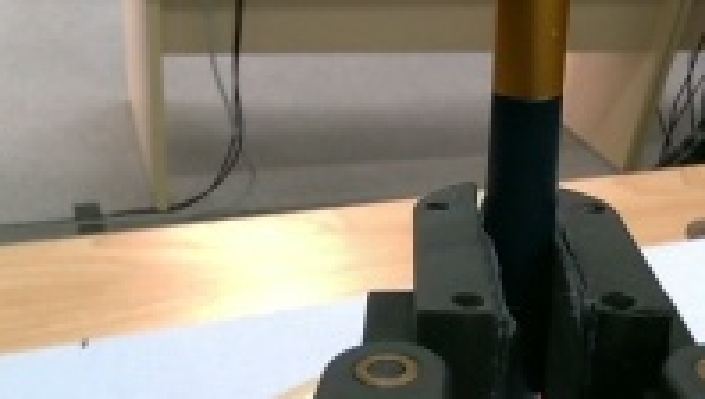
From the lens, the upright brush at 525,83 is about 9cm away.
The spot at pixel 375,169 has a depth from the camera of 186cm.
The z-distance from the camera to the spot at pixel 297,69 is 234cm.
